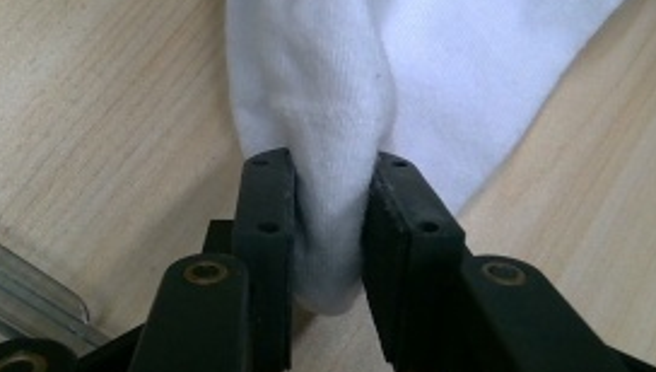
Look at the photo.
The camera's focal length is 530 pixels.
Query: Give me the depth of the spot at (403, 358). A rough figure will do.
Result: Around 76 mm.
Query: What's the depth of the spot at (268, 76) in this frame? A rough figure will do.
Result: Around 91 mm.
Query: What distance is the spot at (567, 49) from the camera at? A rough figure will do.
Result: Around 121 mm.
Query: how far is the spot at (268, 76) from the spot at (500, 211) in real life
A rough figure will do.
Result: Around 68 mm.
Query: Depth estimate for the spot at (348, 262), please. A rough figure will do.
Result: Around 88 mm.
Query: What's the distance from my viewpoint to the spot at (514, 153)? A rough figure will do.
Result: Around 132 mm.
